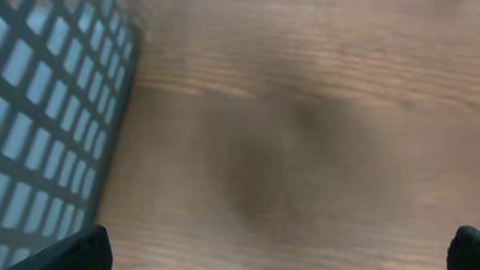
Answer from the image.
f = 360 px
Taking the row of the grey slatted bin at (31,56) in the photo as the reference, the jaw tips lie below it.
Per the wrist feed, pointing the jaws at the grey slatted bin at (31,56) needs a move up.
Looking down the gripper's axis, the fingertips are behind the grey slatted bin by 14 cm.
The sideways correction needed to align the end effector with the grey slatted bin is 15 cm left.
